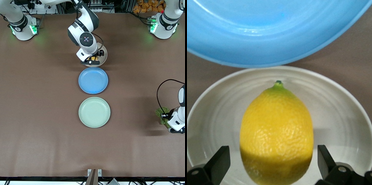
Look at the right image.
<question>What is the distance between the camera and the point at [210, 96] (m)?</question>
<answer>0.144 m.</answer>
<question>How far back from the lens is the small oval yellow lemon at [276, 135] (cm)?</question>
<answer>11.0 cm.</answer>
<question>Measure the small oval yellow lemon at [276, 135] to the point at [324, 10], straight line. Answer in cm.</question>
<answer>9.8 cm.</answer>
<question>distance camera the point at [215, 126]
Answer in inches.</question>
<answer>6.6 in.</answer>
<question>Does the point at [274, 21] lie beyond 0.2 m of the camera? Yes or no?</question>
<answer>No.</answer>
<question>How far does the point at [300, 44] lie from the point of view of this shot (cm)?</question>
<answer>11.3 cm.</answer>
